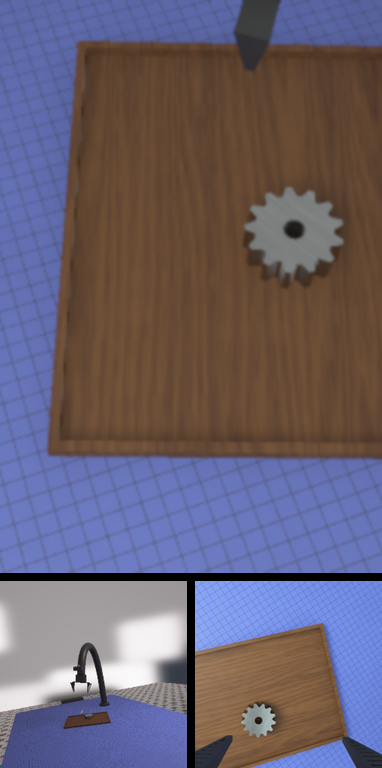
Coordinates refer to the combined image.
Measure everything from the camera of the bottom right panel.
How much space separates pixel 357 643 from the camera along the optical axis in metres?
0.35

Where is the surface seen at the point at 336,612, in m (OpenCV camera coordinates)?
(0.089, -0.116, 0.342)

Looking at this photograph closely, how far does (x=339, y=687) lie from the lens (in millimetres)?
350

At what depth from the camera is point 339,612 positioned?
1.124ft

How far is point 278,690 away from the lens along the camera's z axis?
12.97 inches

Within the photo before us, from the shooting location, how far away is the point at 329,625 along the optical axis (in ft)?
1.12

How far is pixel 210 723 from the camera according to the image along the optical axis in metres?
0.31

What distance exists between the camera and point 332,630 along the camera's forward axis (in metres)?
0.34

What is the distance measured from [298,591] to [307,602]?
0.082 ft

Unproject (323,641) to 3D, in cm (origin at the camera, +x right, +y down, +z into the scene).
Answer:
(6.3, -6.0, 33.1)

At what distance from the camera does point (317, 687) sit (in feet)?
1.12

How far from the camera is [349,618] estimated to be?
346 millimetres

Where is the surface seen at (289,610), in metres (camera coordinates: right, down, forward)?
(0.002, -0.117, 0.328)
